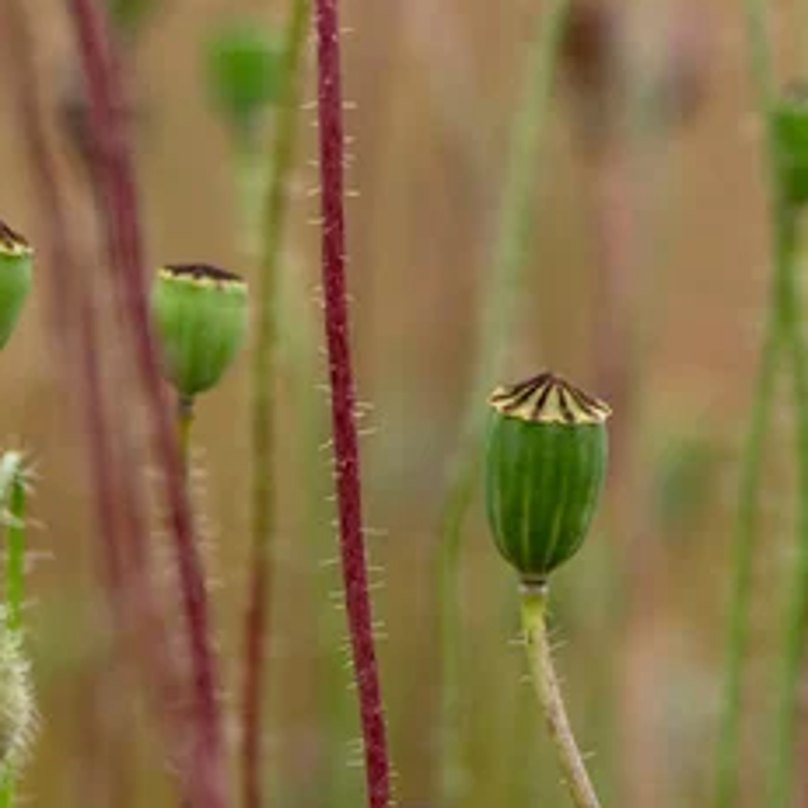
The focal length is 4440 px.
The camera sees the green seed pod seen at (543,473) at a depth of 15.2 inches.
